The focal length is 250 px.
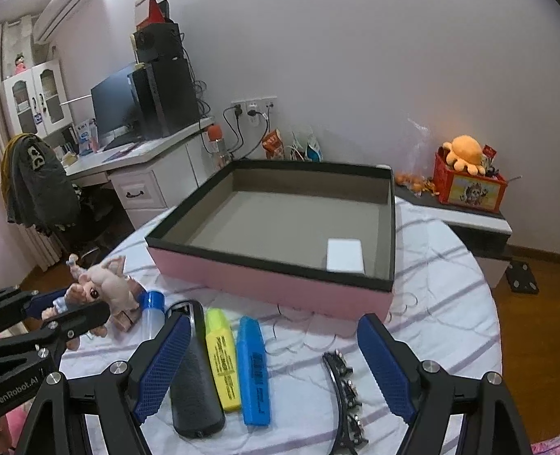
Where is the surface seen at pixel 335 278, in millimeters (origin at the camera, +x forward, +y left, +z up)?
(201, -46, -42)

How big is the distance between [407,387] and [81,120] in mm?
2432

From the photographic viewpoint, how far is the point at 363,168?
0.37 m

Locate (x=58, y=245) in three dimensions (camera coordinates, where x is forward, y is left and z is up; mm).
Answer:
(1571, 1932, -97)

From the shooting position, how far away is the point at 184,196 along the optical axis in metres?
1.10

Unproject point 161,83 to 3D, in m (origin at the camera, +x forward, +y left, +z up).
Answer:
(0.888, 0.506, 0.647)

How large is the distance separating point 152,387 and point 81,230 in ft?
4.95

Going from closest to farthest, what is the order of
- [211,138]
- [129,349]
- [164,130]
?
[129,349]
[164,130]
[211,138]

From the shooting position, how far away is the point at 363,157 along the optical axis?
113.0 centimetres

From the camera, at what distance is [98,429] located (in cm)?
12.8

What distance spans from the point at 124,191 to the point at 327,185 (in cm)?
98.1

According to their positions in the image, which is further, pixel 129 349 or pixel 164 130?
pixel 164 130

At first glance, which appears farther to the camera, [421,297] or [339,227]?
[339,227]

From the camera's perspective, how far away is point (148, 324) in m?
0.21

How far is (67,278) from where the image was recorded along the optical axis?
4.548 ft

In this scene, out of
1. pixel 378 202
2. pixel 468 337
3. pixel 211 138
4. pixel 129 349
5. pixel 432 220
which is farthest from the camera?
pixel 211 138

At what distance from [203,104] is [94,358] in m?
1.32

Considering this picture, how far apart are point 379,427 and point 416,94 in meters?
1.17

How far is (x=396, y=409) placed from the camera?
6.1cm

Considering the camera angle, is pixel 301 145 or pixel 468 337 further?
pixel 301 145

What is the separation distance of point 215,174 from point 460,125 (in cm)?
110.8

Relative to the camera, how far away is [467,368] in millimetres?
149

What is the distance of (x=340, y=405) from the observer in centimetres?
14.9
